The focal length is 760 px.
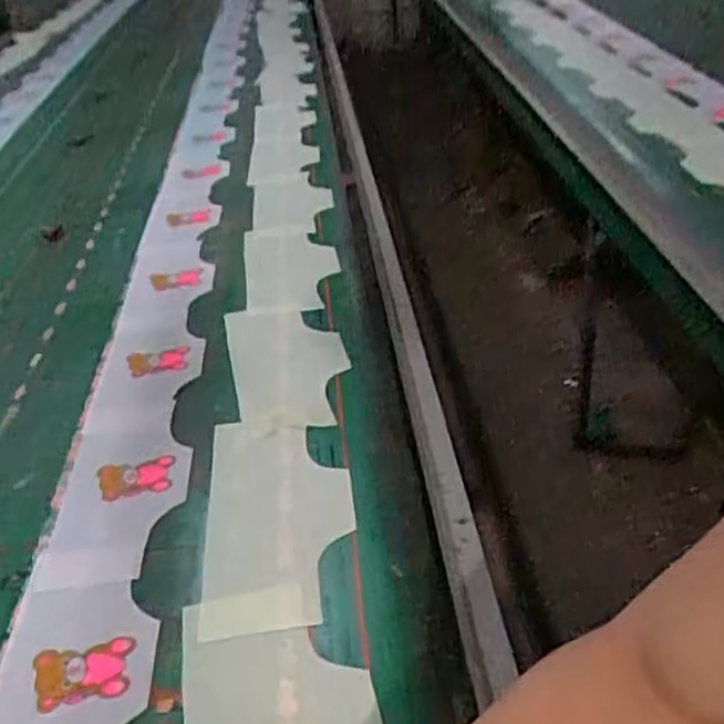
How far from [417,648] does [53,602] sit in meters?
0.342

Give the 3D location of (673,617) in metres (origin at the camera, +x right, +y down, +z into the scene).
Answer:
(0.161, 0.131, 0.392)

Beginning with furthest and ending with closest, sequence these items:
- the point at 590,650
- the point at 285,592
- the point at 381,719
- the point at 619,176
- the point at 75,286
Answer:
the point at 619,176, the point at 75,286, the point at 285,592, the point at 381,719, the point at 590,650

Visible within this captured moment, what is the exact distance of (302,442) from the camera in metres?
0.876

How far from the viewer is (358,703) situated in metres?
0.617

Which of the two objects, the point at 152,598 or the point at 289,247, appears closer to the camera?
the point at 152,598

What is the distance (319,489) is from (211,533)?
0.120 meters

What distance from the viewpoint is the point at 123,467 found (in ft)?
2.829

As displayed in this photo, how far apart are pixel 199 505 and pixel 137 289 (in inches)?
18.39

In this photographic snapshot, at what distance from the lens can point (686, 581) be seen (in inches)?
15.43

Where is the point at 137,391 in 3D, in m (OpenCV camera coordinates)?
(-0.289, 0.038, 0.981)

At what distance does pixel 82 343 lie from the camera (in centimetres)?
105.0

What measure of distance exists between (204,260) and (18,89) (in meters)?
1.113

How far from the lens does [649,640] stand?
0.400m

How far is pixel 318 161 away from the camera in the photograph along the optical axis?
1.674m

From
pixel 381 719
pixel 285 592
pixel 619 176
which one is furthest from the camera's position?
pixel 619 176

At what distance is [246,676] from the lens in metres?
0.646

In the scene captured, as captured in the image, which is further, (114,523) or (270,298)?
(270,298)

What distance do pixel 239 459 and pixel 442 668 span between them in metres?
0.325

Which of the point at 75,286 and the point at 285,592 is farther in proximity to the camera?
the point at 75,286

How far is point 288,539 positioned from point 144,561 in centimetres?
14.4

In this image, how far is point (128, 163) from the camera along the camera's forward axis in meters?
1.671

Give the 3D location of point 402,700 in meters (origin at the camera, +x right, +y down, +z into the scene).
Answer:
(0.034, 0.282, 0.634)
